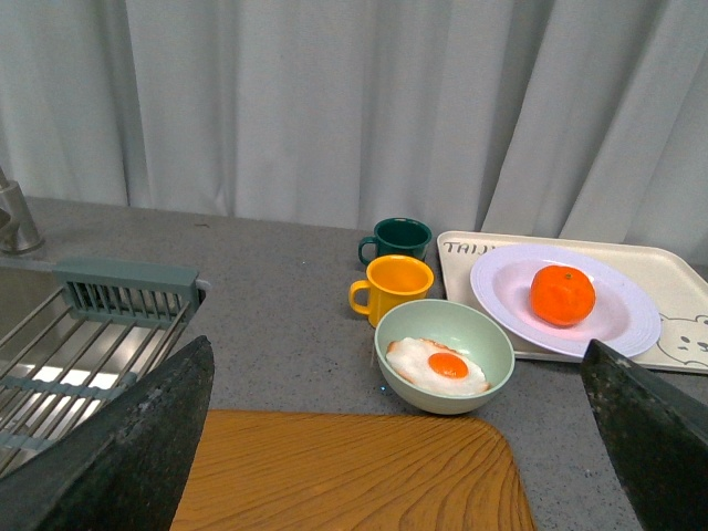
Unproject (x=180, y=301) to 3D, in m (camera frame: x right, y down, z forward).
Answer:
(-0.235, 0.040, 0.599)

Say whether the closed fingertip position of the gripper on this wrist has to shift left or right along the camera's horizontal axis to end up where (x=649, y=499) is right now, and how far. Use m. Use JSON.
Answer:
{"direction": "right", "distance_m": 0.044}

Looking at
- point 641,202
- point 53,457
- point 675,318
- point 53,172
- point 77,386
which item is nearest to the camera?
point 53,457

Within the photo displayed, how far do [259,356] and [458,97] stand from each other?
1.388ft

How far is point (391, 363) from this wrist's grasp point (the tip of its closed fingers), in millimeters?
350

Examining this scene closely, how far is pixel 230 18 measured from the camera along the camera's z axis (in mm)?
583

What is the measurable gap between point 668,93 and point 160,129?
2.279 feet

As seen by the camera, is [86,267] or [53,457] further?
[86,267]

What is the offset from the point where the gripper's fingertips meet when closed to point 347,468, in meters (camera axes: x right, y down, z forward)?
(-0.015, 0.142, 0.257)

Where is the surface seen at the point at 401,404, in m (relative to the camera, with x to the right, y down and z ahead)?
(0.046, 0.129, 0.429)

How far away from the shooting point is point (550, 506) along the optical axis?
0.354m

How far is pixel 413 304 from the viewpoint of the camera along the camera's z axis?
47.3 centimetres

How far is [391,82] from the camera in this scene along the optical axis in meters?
0.607

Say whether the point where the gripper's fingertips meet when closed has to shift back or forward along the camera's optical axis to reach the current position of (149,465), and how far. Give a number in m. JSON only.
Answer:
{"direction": "back", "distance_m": 0.028}

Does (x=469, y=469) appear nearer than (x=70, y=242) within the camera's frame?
Yes

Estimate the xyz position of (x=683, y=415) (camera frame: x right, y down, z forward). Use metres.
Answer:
(0.055, 0.024, 0.073)

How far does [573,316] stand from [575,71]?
0.312m

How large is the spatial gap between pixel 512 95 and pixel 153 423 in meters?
0.644

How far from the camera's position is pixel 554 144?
0.612 meters

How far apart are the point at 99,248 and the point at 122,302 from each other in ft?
0.326

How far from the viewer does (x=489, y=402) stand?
0.444 metres

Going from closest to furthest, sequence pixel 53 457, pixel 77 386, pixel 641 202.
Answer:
pixel 53 457, pixel 77 386, pixel 641 202

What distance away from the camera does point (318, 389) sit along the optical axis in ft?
1.443

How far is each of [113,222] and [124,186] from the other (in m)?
0.075

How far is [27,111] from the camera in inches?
26.52

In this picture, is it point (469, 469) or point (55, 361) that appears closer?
point (469, 469)

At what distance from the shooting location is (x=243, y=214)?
29.25 inches
